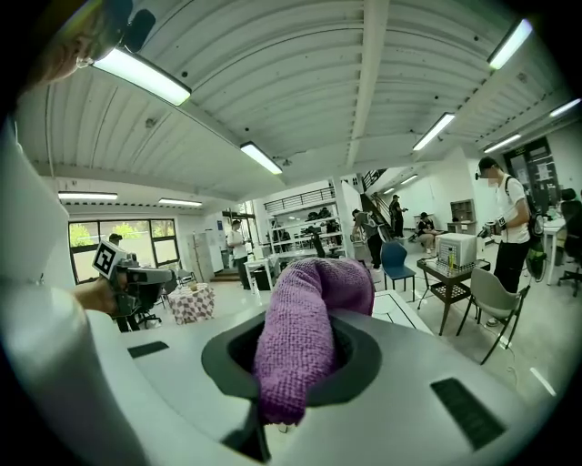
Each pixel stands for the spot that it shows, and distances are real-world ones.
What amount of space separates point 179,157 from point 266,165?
1.669 metres

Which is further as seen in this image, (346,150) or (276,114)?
(346,150)

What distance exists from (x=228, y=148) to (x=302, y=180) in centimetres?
244.3

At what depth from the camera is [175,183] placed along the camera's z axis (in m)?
2.650

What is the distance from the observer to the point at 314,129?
207.3 centimetres

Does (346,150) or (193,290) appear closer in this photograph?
(193,290)

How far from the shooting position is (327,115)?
1.727 meters

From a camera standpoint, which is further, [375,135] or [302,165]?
[302,165]

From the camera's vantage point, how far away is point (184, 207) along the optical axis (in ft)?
14.602

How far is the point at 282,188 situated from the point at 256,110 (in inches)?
112.13

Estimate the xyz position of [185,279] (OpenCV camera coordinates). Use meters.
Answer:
(-3.480, 1.414, 3.718)

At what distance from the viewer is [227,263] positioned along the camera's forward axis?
231.33 inches

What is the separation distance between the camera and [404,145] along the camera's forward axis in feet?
8.411

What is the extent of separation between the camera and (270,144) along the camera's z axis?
231.3 cm

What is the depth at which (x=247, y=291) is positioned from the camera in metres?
3.432

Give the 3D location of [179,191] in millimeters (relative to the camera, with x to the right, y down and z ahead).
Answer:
(-2833, -1120, 2787)

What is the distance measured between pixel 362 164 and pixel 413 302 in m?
3.756

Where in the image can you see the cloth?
(295,341)
